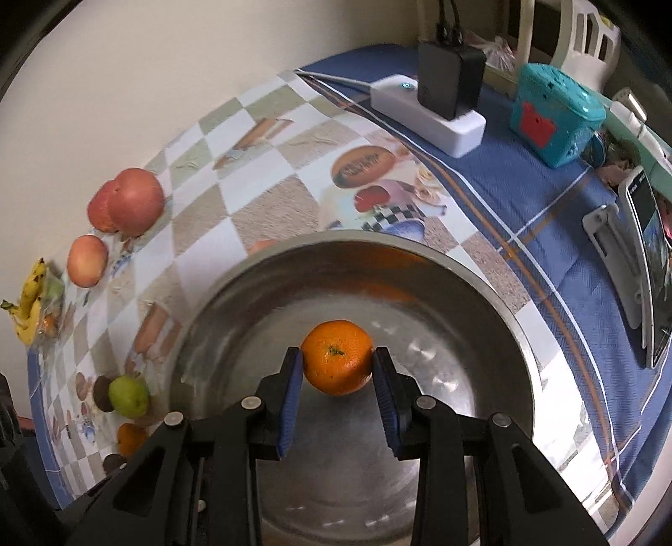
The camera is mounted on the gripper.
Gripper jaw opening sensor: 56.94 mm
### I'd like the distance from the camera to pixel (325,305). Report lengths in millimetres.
169 millimetres

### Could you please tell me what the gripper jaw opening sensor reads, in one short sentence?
The gripper jaw opening sensor reads 56.94 mm.

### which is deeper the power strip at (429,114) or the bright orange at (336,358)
the power strip

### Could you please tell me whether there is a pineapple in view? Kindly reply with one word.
No

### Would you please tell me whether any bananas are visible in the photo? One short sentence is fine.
Yes, there are bananas at the left side of the photo.

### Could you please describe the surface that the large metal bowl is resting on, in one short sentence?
The bowl rests on a table covered with a checked, food-patterned cloth that has a blue border.

